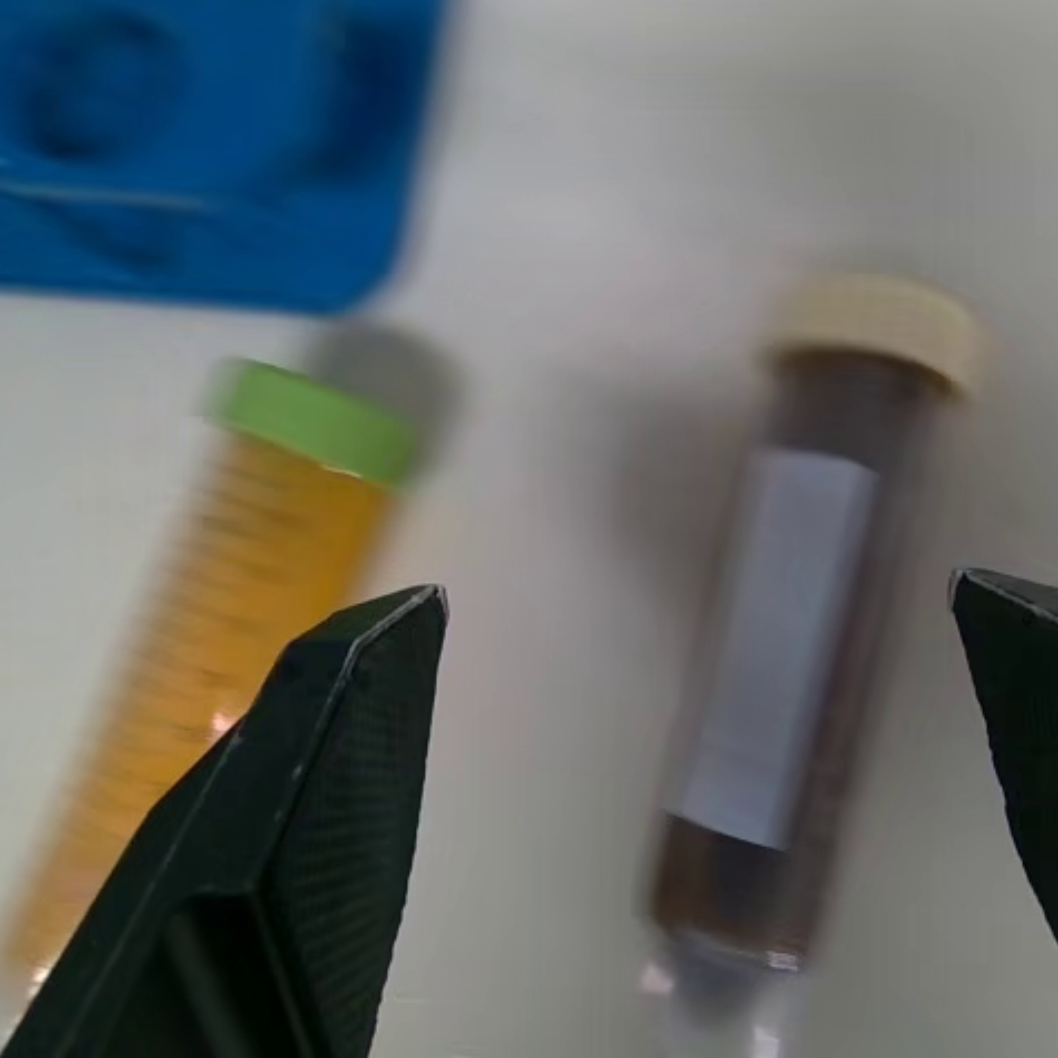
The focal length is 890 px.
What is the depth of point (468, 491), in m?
0.16
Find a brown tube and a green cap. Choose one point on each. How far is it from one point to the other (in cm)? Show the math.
Brown tube: pixel (876, 350), depth ≈ 13.1 cm
Green cap: pixel (266, 402), depth ≈ 14.6 cm
Gap in the image plane ≈ 9.7 cm
Depth gap = 14.6 − 13.1 = 1.5 cm
Total distance = √(gap in the image plane² + depth gap²) = √(9.7² + 1.5²) = 9.8 cm
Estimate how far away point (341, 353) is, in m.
0.17
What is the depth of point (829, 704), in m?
0.13
